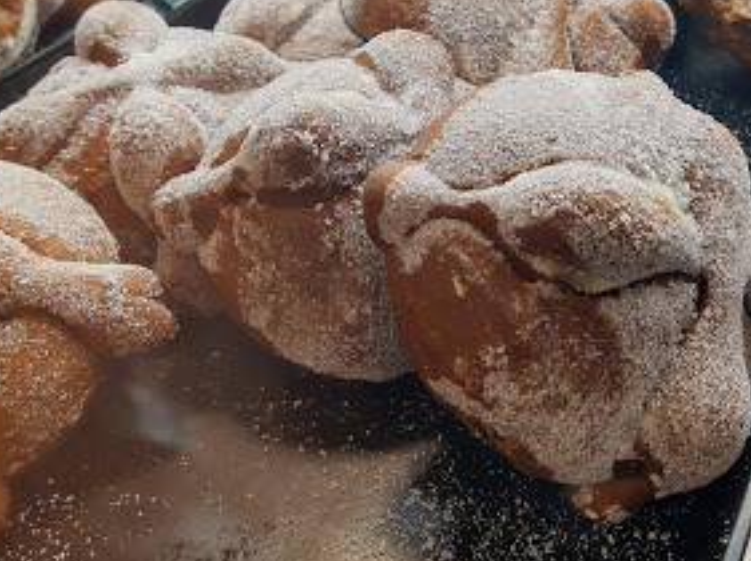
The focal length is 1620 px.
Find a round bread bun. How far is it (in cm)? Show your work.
Position in the image: (589, 281)
Edges: (466, 100), (717, 474)
Span in pixels = √((717 - 466)² + (474 - 100)²) = 450 px
Physical span ≈ 13.3 cm
Distance = focal length · physical span / span in pixels = 1620 · 13.3 / 450 = 47.9 cm
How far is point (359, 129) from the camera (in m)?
0.502
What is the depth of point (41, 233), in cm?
50.3
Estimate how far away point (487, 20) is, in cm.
57.1
